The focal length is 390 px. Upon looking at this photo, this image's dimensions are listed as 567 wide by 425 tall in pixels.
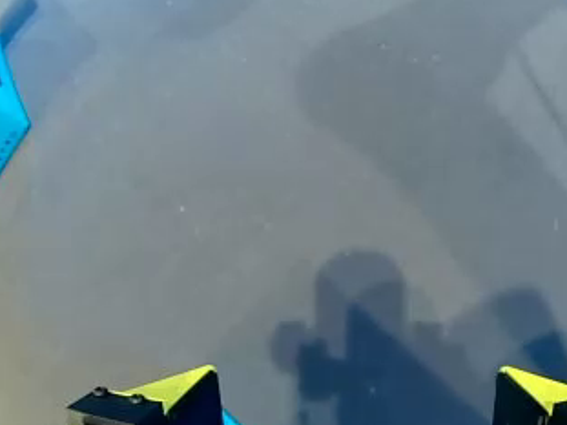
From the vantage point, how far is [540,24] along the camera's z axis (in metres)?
0.310

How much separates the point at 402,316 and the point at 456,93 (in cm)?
20.3

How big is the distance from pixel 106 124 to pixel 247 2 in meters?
0.210

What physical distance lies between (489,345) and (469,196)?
12.3 centimetres

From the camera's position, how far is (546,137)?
0.282 m

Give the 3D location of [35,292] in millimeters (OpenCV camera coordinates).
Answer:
(-295, 86, 376)

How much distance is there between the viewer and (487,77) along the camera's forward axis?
31.0 centimetres

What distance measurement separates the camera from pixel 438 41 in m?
0.331

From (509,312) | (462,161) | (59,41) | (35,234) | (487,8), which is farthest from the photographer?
(59,41)

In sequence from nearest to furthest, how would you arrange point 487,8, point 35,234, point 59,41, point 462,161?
point 462,161 → point 487,8 → point 35,234 → point 59,41

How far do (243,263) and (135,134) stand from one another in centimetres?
18.9

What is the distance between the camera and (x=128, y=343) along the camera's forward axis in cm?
33.0

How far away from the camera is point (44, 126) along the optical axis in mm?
437

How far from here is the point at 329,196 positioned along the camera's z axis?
31.7 centimetres

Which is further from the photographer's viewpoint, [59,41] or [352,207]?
[59,41]

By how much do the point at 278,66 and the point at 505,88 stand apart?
22.1cm

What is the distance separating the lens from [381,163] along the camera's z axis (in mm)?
313

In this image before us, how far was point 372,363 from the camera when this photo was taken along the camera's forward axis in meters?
0.275

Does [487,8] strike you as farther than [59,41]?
No

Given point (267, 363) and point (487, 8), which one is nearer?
point (267, 363)

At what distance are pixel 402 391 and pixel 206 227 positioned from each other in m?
0.213

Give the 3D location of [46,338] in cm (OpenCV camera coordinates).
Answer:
(-27.4, 13.3, 35.8)

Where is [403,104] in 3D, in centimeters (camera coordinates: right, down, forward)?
(10.4, -9.7, 32.2)
